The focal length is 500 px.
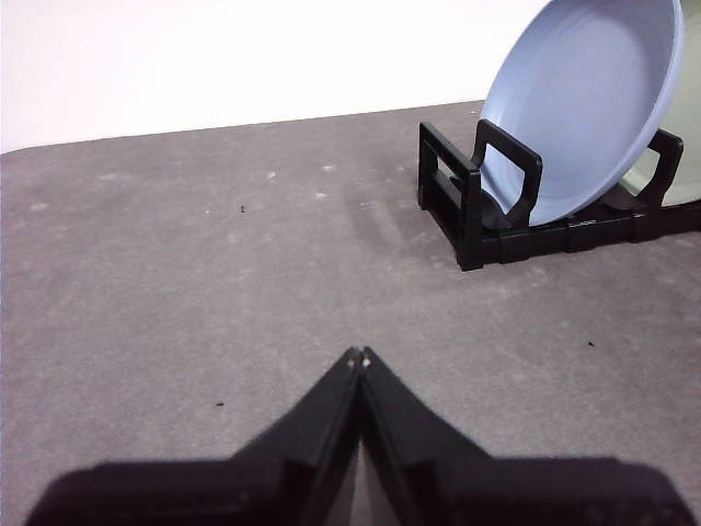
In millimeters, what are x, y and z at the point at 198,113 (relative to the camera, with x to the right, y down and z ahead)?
(-220, -207, 686)

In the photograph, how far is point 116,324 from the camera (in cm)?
33.4

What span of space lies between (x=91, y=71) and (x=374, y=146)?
37.7 centimetres

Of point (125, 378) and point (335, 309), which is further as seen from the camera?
point (335, 309)

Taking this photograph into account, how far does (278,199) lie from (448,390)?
0.283 metres

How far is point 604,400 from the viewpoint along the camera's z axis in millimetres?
259

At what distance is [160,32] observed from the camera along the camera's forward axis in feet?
2.062

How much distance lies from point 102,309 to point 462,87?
581 mm

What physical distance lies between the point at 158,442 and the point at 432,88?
2.026 feet

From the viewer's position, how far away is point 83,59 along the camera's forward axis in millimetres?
631

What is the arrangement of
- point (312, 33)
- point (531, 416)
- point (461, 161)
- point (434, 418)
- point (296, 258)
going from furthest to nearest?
point (312, 33) → point (296, 258) → point (461, 161) → point (531, 416) → point (434, 418)

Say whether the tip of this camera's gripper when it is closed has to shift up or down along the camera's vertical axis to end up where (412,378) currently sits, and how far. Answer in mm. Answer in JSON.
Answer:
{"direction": "down", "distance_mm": 38}

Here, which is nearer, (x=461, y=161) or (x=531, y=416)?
(x=531, y=416)

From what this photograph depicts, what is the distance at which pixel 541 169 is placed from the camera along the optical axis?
1.131ft

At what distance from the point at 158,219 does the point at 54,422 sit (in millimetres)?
234

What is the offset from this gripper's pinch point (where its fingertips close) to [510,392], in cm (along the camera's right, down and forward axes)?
(8.1, 4.2, 13.4)

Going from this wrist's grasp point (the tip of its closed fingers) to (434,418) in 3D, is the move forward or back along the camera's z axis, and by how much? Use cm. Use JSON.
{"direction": "back", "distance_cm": 4.1}

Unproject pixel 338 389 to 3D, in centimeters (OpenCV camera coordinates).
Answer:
(-0.4, 2.6, 10.4)

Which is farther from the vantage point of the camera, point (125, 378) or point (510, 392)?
point (125, 378)

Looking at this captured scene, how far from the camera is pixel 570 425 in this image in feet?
0.811

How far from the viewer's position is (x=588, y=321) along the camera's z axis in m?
0.311

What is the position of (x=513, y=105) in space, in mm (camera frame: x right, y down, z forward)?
(138, -142, 448)

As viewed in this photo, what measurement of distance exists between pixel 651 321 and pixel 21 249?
48.7 centimetres

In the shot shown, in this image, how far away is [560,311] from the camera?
32.1 centimetres

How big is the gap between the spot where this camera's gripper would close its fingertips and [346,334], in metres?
0.183

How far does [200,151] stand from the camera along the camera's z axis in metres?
0.614

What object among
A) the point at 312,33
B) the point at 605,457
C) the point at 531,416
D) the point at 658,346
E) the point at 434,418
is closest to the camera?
the point at 434,418
